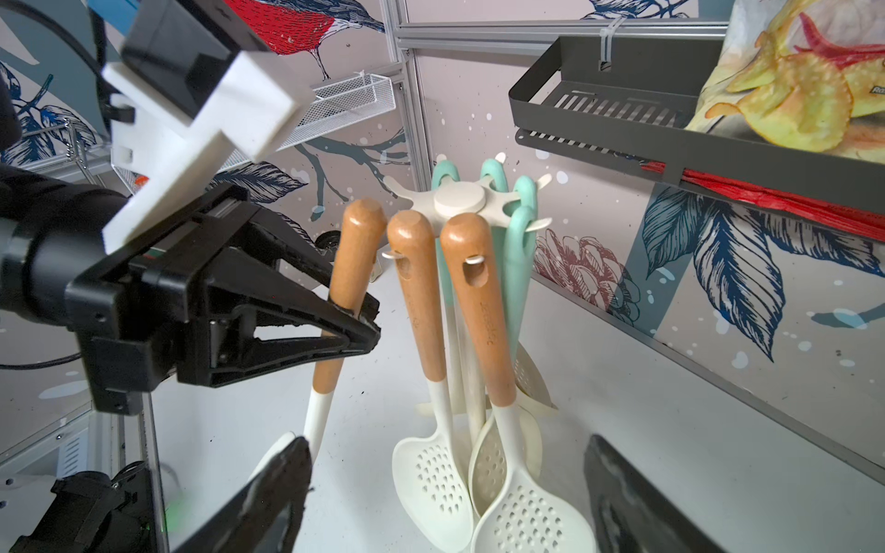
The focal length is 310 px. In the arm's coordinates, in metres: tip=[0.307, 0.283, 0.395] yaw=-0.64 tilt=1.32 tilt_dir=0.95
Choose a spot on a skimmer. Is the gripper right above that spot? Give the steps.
Skimmer: pixel (357, 248)
Going straight down, the gripper lands: below the image
Gap right in the image ≈ -0.040 m
Gap up in the image ≈ 0.077 m
Image right, in the arm's axes = (cos(yaw), sin(yaw)) = (cos(-0.64), sin(-0.64)) = (0.802, -0.597)
Image up, in the arm's axes = (-sin(yaw), cos(yaw)) = (0.597, 0.802)
Move = gap right × image right + gap up × image up = -0.040 × (0.802, -0.597) + 0.077 × (0.597, 0.802) = (0.014, 0.086) m
Target = tip + move = (0.307, 0.283) + (0.014, 0.086) = (0.321, 0.369) m
Distance to move = √(0.014² + 0.086²) = 0.087 m
Lined up (within 0.02 m)? 0.087 ≥ 0.02, so no
